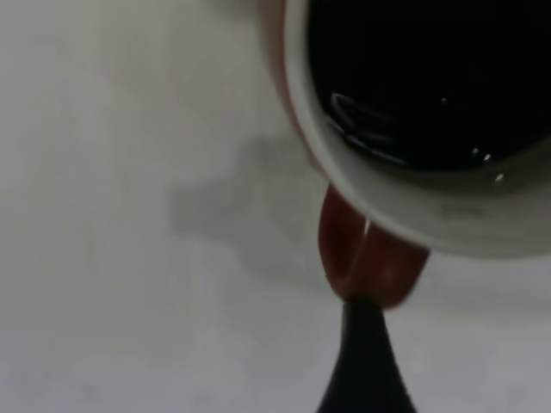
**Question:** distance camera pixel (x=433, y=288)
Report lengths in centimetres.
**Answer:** 23.6

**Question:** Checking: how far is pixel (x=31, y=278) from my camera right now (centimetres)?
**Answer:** 24.2

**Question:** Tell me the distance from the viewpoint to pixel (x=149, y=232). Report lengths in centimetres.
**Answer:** 22.8

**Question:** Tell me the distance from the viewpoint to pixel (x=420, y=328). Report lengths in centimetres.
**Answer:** 24.6

